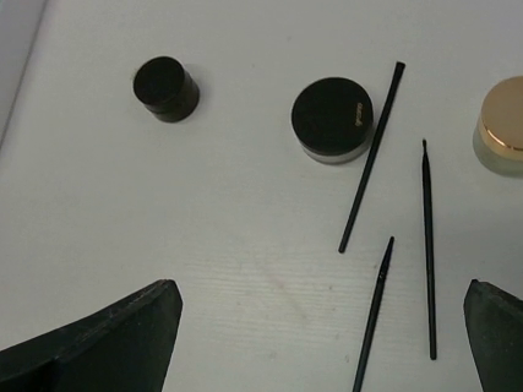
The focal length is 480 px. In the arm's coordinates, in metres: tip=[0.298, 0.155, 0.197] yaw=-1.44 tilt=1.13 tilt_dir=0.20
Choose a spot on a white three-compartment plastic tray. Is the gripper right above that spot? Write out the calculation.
White three-compartment plastic tray: at (7, 54)
Where the gripper would land: (368, 328)
Error right in the picture ~ -0.314 m
Error up in the picture ~ 0.244 m
Picture right, in the arm's axes = (cos(yaw), sin(yaw)) = (cos(-1.44), sin(-1.44)) = (0.130, -0.991)
Picture up, in the arm's axes = (-sin(yaw), cos(yaw)) = (0.991, 0.130)
Move = error right * picture right + error up * picture up = -0.314 * (0.130, -0.991) + 0.244 * (0.991, 0.130) = (0.201, 0.343) m
Goal = tip + move = (0.298, 0.155) + (0.201, 0.343) = (0.499, 0.498) m
Length of the move = sqrt(0.201**2 + 0.343**2) = 0.398 m
Lined up (within 0.02 m)? 0.398 >= 0.02, so no
